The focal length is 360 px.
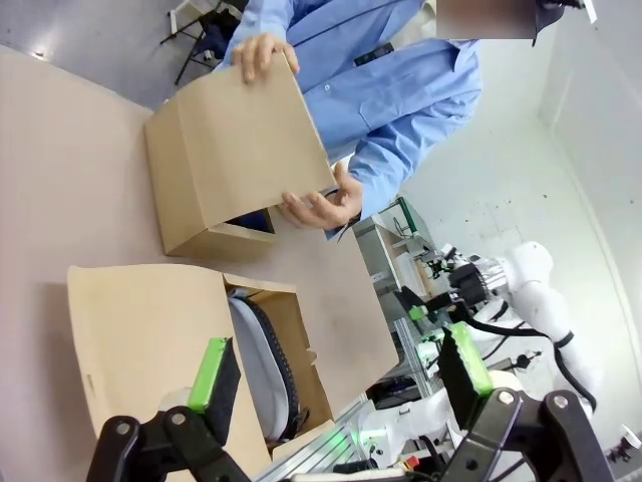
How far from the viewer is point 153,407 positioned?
0.285m

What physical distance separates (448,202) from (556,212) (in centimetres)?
113.2

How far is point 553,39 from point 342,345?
3.424 metres

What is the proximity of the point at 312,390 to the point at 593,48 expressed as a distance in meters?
3.326

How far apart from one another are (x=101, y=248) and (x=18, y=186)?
0.132 m

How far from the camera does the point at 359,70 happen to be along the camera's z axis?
677 millimetres

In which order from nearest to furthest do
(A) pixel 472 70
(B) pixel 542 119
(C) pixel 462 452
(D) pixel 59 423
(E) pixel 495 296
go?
1. (C) pixel 462 452
2. (D) pixel 59 423
3. (A) pixel 472 70
4. (E) pixel 495 296
5. (B) pixel 542 119

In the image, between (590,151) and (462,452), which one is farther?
(590,151)

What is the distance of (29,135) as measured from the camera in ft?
1.086

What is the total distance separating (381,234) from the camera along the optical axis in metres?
2.114

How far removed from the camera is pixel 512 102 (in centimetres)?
317.4

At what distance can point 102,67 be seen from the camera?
148.5 centimetres

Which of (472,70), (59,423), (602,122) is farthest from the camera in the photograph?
(602,122)

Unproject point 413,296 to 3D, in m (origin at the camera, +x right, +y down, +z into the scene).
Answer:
(0.211, 0.114, 0.804)

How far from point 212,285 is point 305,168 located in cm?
19.0

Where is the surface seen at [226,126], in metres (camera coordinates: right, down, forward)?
(-0.131, -0.167, 0.476)

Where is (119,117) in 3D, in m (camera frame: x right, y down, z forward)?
(-0.320, -0.204, 0.494)

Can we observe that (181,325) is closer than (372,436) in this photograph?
Yes

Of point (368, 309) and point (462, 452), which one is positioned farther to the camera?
point (368, 309)

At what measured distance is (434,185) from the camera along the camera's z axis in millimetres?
3694

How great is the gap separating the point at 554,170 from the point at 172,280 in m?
3.862

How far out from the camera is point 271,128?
0.469 metres

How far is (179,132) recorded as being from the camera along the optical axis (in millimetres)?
488
